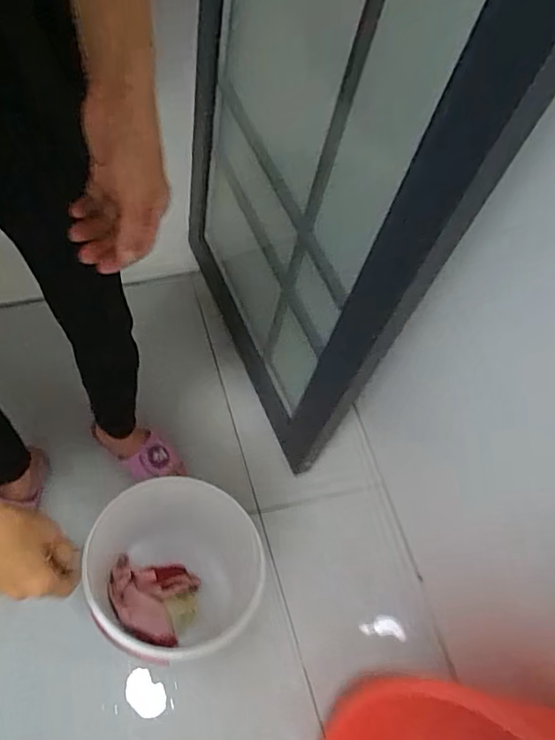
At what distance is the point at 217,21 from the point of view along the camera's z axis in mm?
953

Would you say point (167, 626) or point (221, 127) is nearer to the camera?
point (167, 626)

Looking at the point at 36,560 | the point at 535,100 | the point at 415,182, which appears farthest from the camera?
the point at 415,182

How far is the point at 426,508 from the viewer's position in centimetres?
102.6

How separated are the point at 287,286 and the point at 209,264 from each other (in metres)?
0.36

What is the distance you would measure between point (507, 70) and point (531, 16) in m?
0.03

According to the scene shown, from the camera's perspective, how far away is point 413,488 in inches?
41.54

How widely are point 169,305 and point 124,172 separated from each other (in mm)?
768

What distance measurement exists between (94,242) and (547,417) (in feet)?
1.83

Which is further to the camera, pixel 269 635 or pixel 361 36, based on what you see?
pixel 269 635

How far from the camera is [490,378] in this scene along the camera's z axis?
808 millimetres

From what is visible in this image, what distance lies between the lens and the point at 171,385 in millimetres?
1118

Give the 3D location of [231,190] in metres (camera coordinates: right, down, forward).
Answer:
(-0.105, -0.296, 1.071)

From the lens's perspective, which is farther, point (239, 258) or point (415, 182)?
point (239, 258)

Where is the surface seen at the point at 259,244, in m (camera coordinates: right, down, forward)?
(-0.050, -0.194, 1.013)

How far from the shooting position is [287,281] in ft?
3.07

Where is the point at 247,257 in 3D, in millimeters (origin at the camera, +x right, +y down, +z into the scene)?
(-75, -183, 1068)

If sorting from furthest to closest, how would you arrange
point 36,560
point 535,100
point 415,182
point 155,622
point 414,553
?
1. point 414,553
2. point 155,622
3. point 415,182
4. point 535,100
5. point 36,560

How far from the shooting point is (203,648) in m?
0.70

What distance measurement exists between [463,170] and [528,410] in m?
0.34

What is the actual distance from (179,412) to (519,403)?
1.997 feet

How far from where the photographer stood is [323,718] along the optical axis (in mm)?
839

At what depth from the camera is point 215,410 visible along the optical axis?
112.1cm
